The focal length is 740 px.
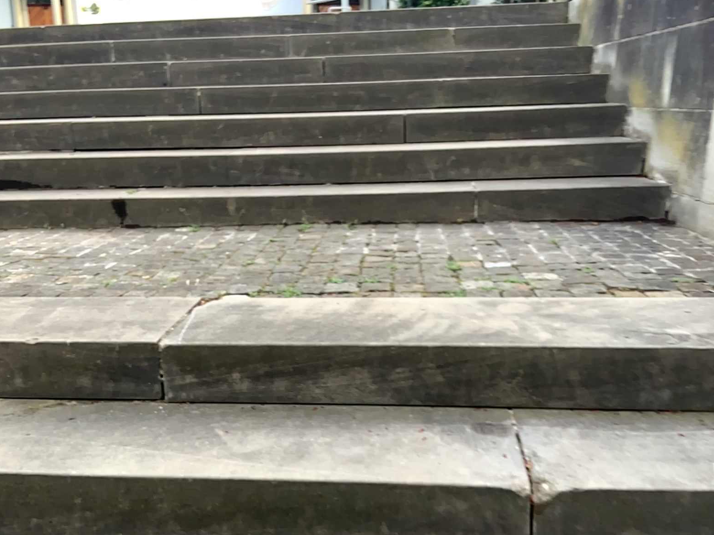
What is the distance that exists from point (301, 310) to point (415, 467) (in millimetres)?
618

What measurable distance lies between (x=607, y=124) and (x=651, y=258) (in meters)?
1.34

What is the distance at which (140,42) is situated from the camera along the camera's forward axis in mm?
4670

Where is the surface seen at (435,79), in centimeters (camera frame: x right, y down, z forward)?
(42, -101, 401)

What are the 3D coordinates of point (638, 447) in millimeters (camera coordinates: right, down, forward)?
(540, 346, 1434)

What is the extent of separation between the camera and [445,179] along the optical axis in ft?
10.5

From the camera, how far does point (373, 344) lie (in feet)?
5.26

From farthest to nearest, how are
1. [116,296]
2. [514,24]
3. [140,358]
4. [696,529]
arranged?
[514,24], [116,296], [140,358], [696,529]

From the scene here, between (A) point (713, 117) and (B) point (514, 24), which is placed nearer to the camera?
(A) point (713, 117)

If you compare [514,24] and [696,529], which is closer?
[696,529]

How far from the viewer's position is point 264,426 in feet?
5.10

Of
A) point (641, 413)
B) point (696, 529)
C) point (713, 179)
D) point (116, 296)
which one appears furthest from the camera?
point (713, 179)

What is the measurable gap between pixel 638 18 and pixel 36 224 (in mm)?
2898

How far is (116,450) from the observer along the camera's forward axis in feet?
4.79

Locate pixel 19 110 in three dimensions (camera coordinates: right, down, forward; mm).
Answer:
(-1881, -874, 4082)

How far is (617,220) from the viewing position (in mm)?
2989

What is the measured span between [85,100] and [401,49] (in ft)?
5.90

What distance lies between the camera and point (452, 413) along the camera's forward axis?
1586 mm

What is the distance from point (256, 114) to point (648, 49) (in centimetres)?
192

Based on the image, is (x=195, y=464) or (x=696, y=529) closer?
(x=696, y=529)

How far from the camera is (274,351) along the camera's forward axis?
1.62 m

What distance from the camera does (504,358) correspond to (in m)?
1.57

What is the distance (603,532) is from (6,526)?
3.62 ft
